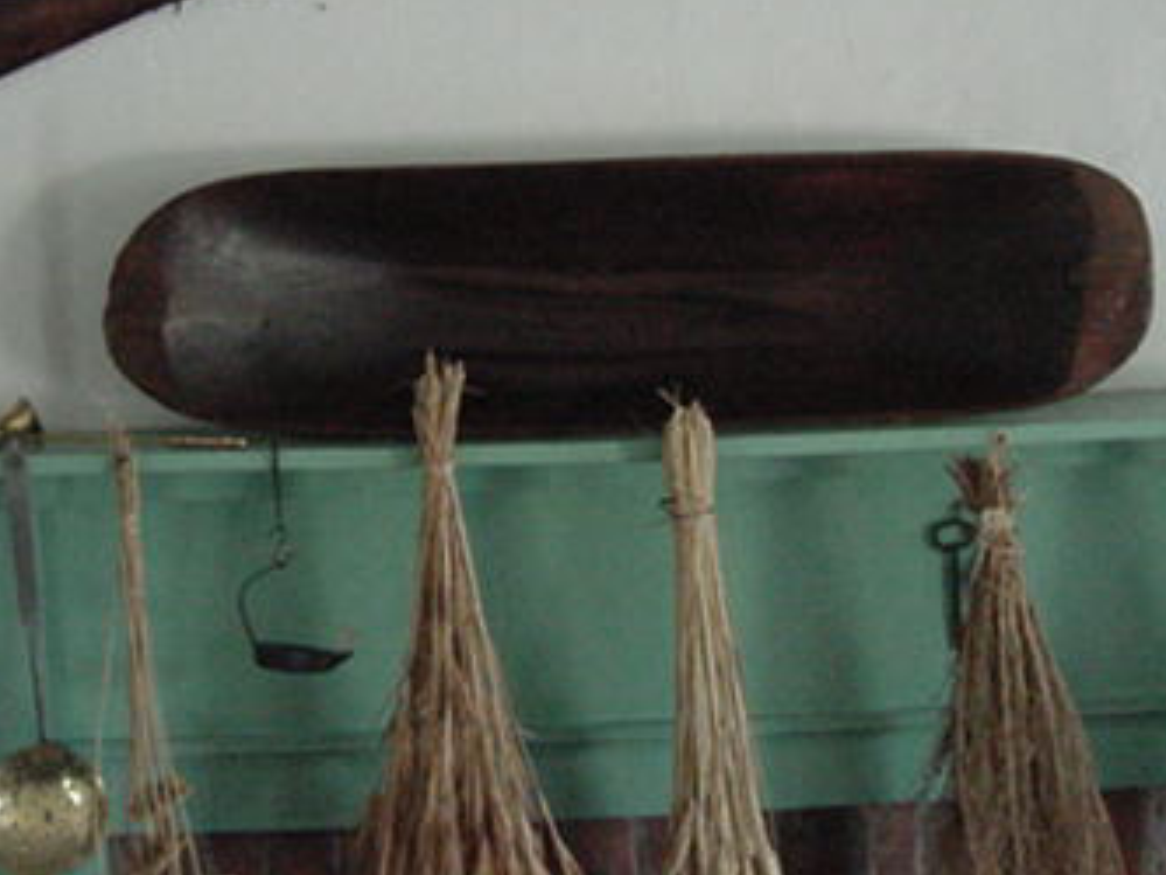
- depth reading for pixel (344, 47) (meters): 2.07
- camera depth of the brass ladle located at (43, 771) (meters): 2.00
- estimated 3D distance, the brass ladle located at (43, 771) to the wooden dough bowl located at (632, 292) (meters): 0.69
